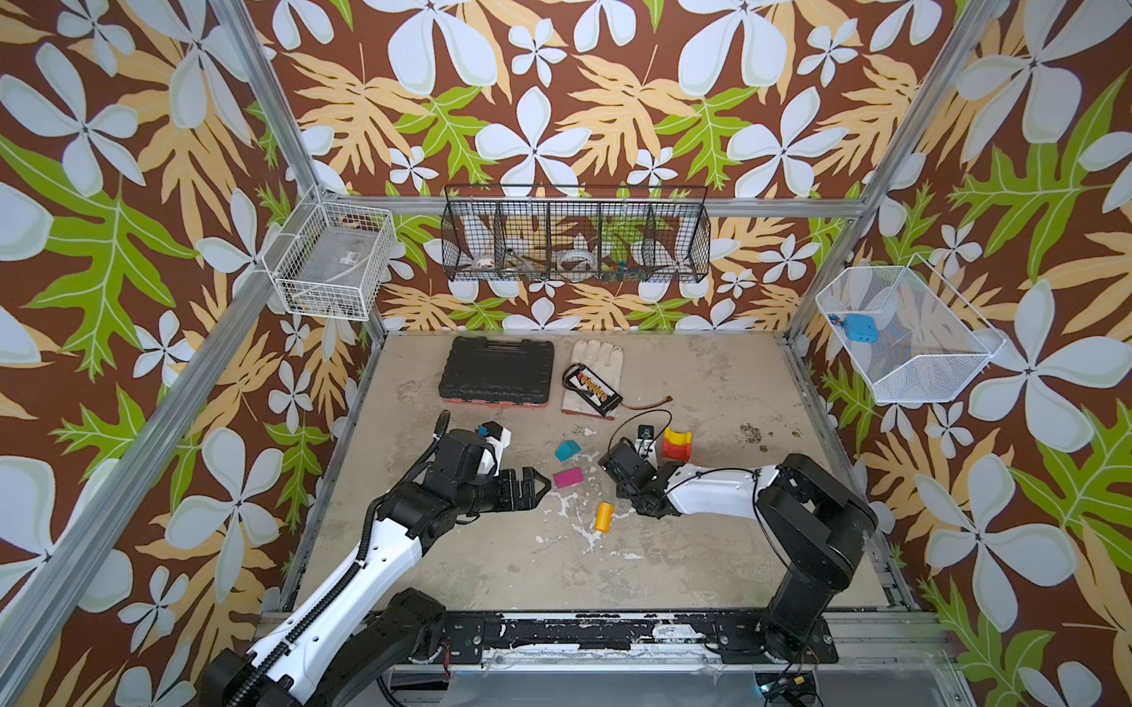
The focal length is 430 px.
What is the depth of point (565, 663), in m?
0.747
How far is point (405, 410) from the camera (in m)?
1.078
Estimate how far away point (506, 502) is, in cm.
67.9
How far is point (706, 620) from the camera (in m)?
0.781
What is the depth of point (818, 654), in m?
0.739
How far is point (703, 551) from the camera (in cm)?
85.9
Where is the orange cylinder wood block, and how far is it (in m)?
(602, 519), 0.882 m
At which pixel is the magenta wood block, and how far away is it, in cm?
(573, 476), 96.2 cm
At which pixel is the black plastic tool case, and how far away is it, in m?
(477, 370), 1.094 m
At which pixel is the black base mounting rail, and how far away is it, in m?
(609, 637), 0.765 m
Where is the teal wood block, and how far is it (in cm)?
(564, 452), 97.7 cm
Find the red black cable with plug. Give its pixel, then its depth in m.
(669, 398), 1.084 m
